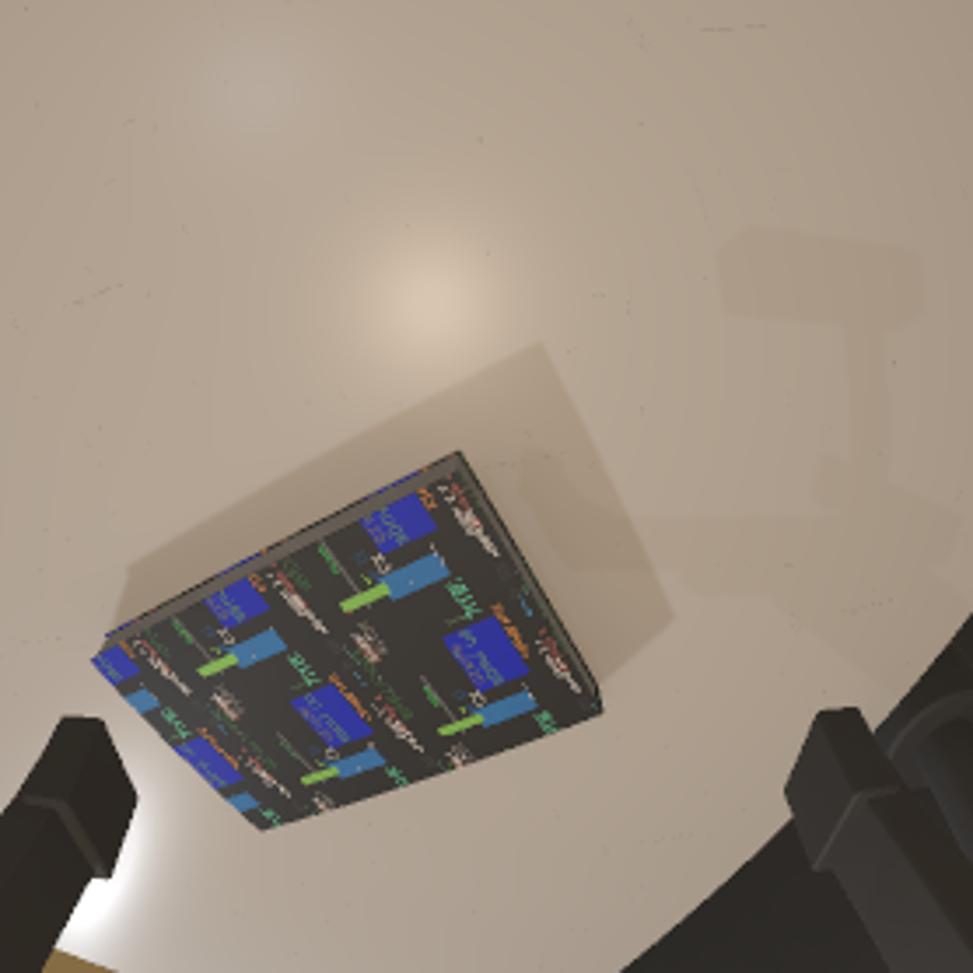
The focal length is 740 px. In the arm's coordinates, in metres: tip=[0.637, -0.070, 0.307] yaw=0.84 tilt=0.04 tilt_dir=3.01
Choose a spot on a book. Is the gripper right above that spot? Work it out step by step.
Book: at (358, 656)
Spot straight below the gripper: (470, 352)
Gap right in the image ≈ -0.052 m
Gap up in the image ≈ -0.142 m
Image right, in the arm's axes = (cos(yaw), sin(yaw)) = (cos(0.84), sin(0.84)) = (0.667, 0.745)
Image up, in the arm's axes = (-sin(yaw), cos(yaw)) = (-0.745, 0.667)
Move = gap right · image right + gap up · image up = -0.052 · (0.667, 0.745) + (-0.142) · (-0.745, 0.667) = (0.071, -0.133) m
Goal = tip + move = (0.637, -0.070) + (0.071, -0.133) = (0.708, -0.203) m
Length of the move = √(0.071² + (-0.133)²) = 0.151 m
Lined up (within 0.02 m)? 0.151 ≥ 0.02, so no
